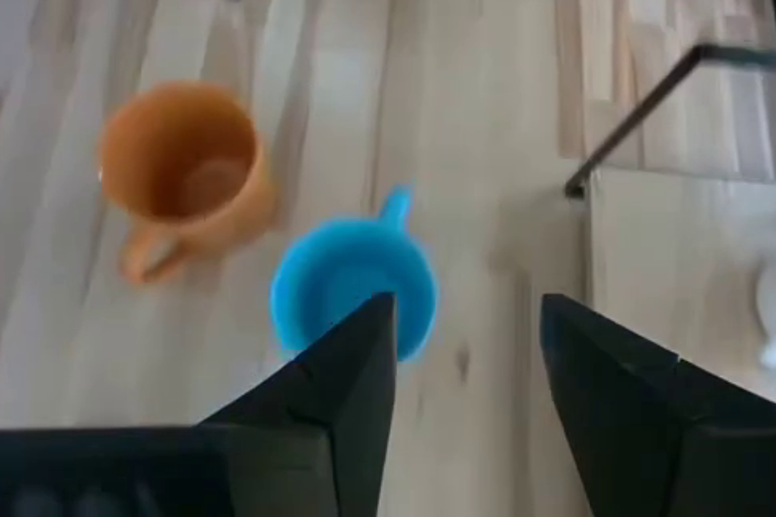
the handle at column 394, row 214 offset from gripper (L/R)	Left: 33 millimeters.
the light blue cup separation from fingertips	245 millimeters.
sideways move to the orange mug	Left: 182 millimeters.
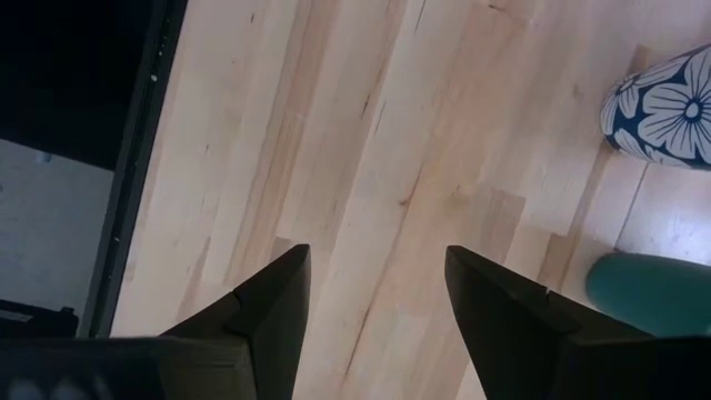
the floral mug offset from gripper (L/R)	Right: 177 millimeters.
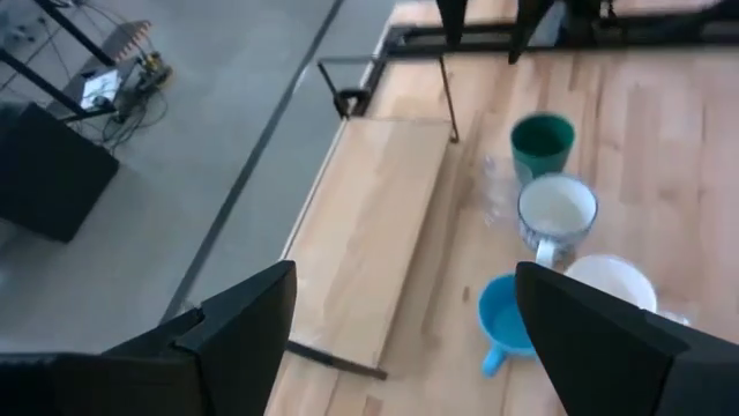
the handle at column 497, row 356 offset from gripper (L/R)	Right: 120 millimeters.
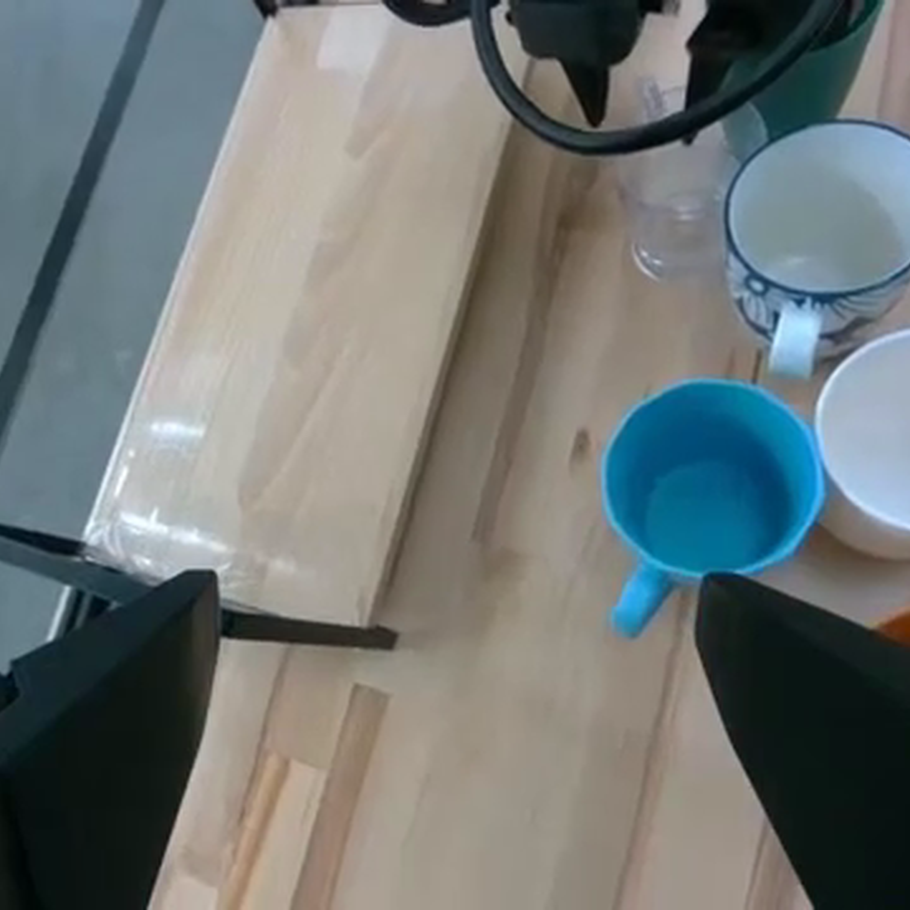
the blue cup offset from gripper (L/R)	Right: 159 millimeters.
